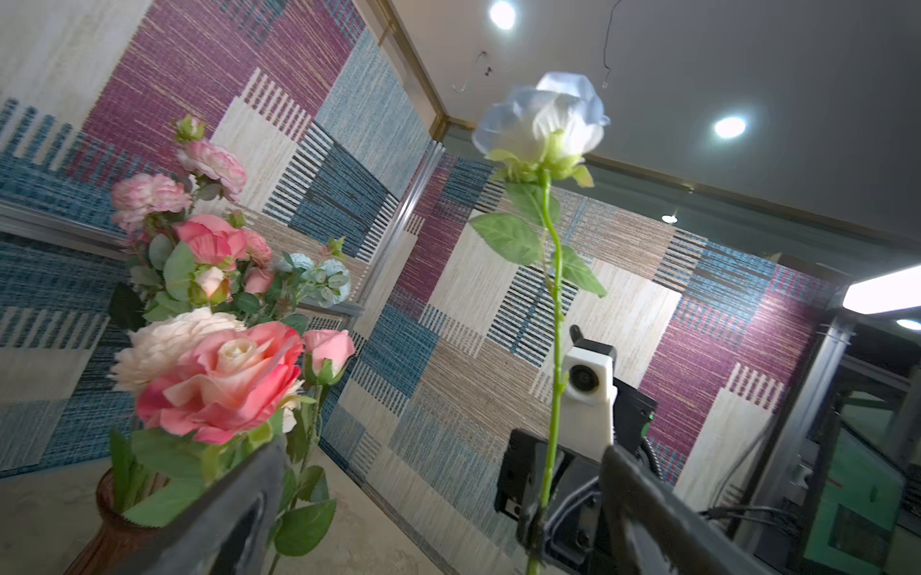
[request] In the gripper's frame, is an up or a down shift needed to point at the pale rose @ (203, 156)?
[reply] Up
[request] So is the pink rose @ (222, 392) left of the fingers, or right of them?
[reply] Left
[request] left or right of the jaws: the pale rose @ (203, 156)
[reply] Left
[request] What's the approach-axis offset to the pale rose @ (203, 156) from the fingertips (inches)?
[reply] ~13.6 inches
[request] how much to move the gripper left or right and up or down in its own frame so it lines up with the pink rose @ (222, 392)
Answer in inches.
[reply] Left by 4.5 inches and down by 1.6 inches
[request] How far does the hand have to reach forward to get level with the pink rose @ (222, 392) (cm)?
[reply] ~6.7 centimeters
